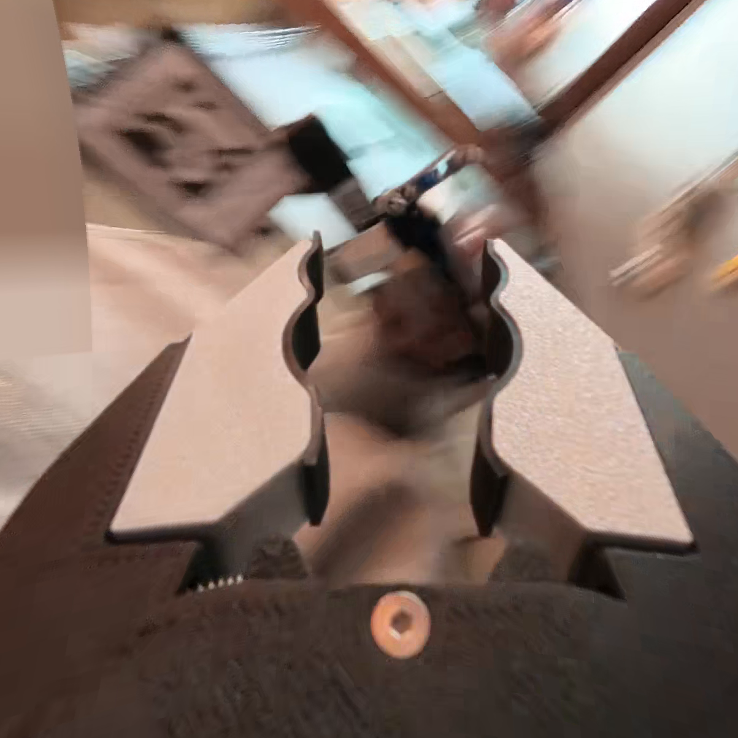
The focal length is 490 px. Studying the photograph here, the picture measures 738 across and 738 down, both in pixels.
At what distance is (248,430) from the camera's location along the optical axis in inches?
3.14

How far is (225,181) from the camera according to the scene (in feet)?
2.25

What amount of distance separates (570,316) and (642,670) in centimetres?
6.2

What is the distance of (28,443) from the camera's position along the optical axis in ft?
0.77

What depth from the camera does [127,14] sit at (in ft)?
12.27

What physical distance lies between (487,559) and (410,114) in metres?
1.90

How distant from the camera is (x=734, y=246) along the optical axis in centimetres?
21.1

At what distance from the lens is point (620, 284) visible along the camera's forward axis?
10.60 inches

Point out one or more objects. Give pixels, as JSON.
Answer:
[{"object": "assembly", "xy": [421, 199]}]

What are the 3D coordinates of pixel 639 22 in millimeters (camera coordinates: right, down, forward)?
(366, -467, 565)

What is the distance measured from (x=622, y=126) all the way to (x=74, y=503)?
0.53 metres

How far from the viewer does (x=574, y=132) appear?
1.843ft

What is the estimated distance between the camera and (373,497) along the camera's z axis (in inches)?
9.55

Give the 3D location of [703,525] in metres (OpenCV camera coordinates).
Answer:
(0.043, 0.019, 0.064)
